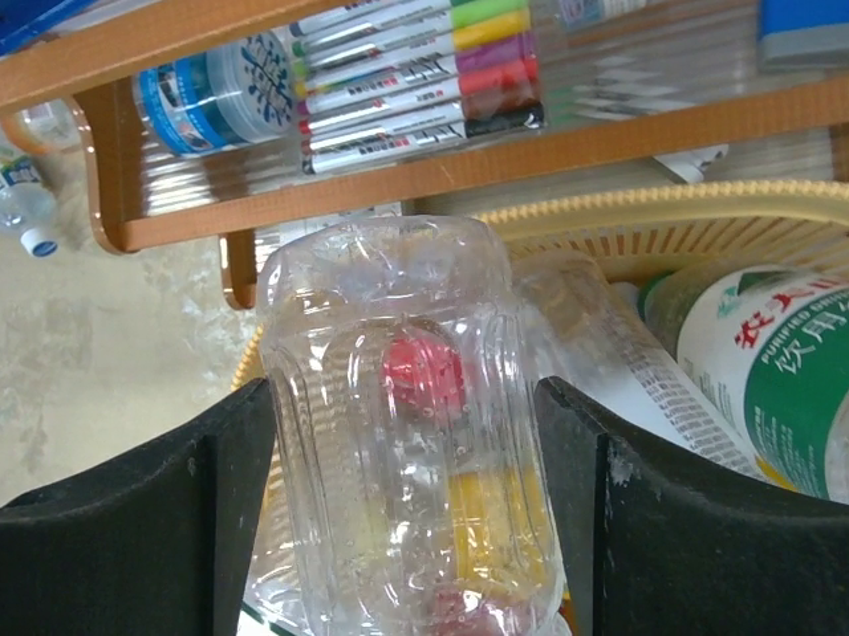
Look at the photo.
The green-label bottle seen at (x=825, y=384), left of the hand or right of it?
right
